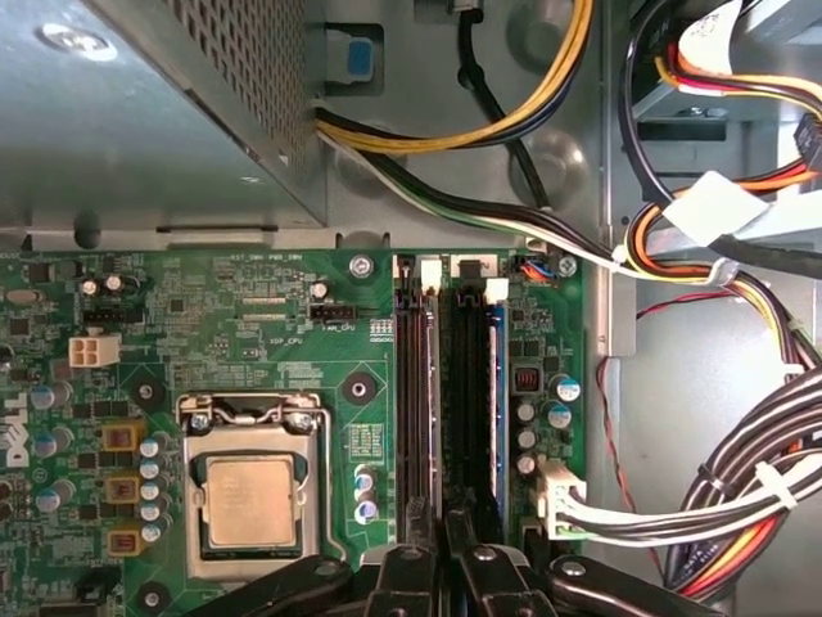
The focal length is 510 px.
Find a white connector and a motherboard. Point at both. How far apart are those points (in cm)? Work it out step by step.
White connector: pixel (555, 481), depth ≈ 16.3 cm
Motherboard: pixel (221, 414), depth ≈ 17.8 cm
Offset in the image plane ≈ 11.4 cm
Depth offset = 17.8 - 16.3 = 1.5 cm
Total distance = sqrt(offset in the image plane^2 + depth offset^2) = sqrt(11.4^2 + 1.5^2) = 11.5 cm
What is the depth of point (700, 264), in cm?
15.9
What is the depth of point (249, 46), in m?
0.092
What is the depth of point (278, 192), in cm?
12.6
